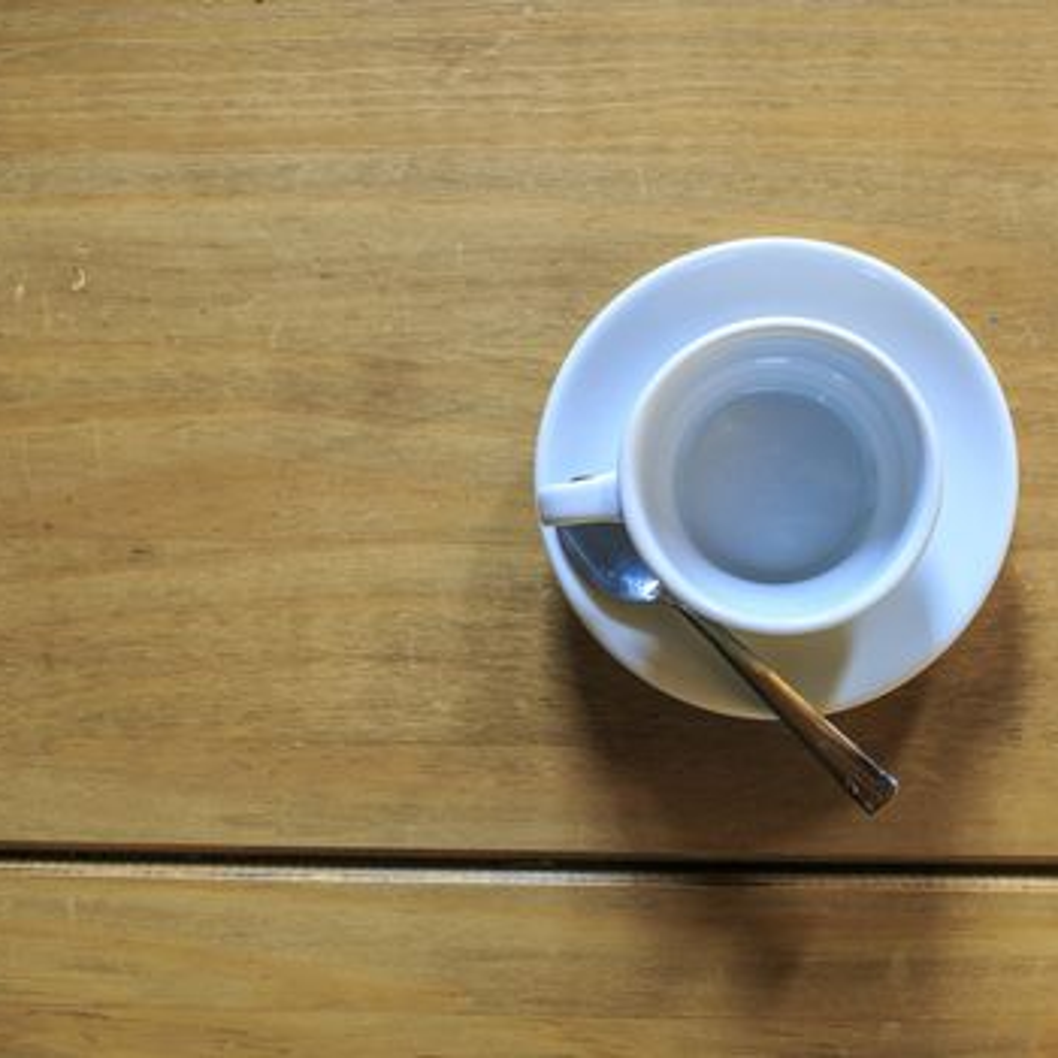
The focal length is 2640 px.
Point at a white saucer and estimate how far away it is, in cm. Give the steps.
Pixel: (881, 324)
Endpoints: (657, 270), (935, 657)
Span in the image = √((935 - 657)² + (657 - 270)²) = 477 px
Physical span ≈ 13.5 cm
Distance = focal length · physical span / span in the image = 2640 · 13.5 / 477 = 74.7 cm
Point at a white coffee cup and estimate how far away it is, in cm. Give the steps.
Pixel: (772, 476)
Endpoints: (539, 500), (938, 460)
Span in the image = √((938 - 539)² + (500 - 460)²) = 401 px
Physical span ≈ 11.2 cm
Distance = focal length · physical span / span in the image = 2640 · 11.2 / 401 = 73.7 cm
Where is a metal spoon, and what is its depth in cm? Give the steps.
Pixel: (760, 675)
Endpoints: (557, 527), (890, 796)
Span in the image = √((890 - 557)² + (796 - 527)²) = 428 px
Physical span ≈ 12.1 cm
Distance = focal length · physical span / span in the image = 2640 · 12.1 / 428 = 74.6 cm
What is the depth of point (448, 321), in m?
0.785
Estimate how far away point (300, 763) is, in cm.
78.8
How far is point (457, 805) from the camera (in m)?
0.786
